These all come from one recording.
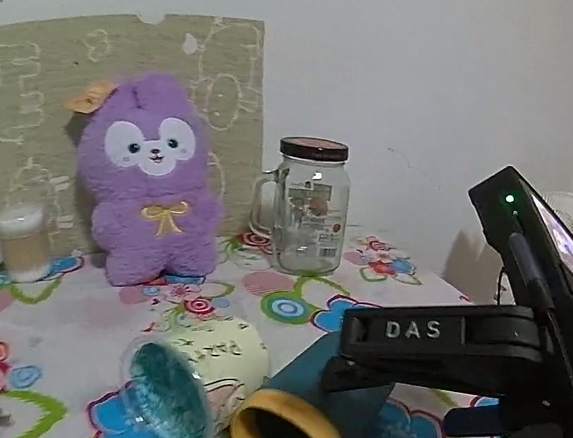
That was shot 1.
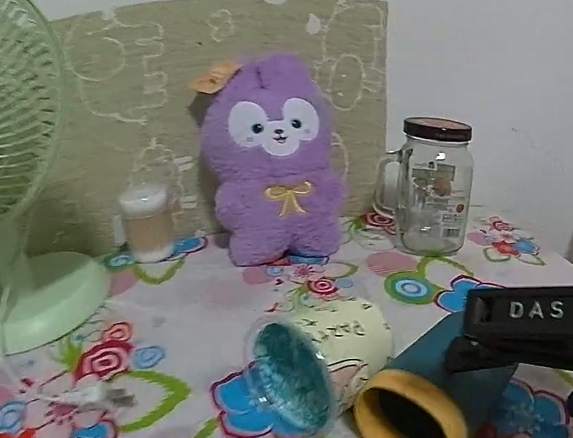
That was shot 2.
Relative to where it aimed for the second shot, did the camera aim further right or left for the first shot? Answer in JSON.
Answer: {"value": "right"}
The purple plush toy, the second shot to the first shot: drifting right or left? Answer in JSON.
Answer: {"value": "left"}
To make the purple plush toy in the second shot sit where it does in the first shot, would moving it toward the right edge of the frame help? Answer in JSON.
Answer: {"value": "no"}
